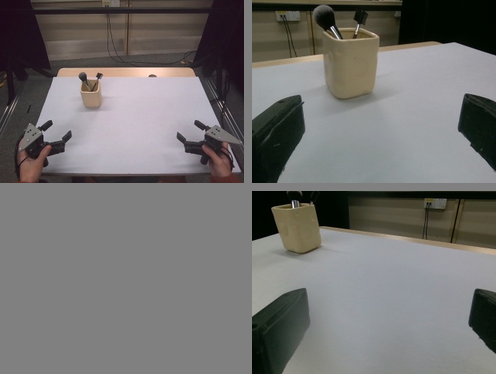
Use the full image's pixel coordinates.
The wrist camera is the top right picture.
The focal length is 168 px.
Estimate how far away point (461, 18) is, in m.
1.154
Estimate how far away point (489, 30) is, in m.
1.002
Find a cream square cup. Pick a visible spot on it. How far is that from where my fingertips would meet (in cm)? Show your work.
Where the fingertips would meet: pixel (379, 101), depth ≈ 11.4 cm
Cream square cup: pixel (351, 63), depth ≈ 26.6 cm
Ahead = object depth - fingertip depth = 26.6 - 11.4 = 15.2 cm
Right of the fingertips ≈ -3.1 cm
Down from the fingertips ≈ -5.0 cm
Distance = √(ahead² + right² + down²) = √(15.2² + (-3.1)² + (-5.0)²) = 16.3 cm
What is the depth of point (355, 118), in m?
0.267
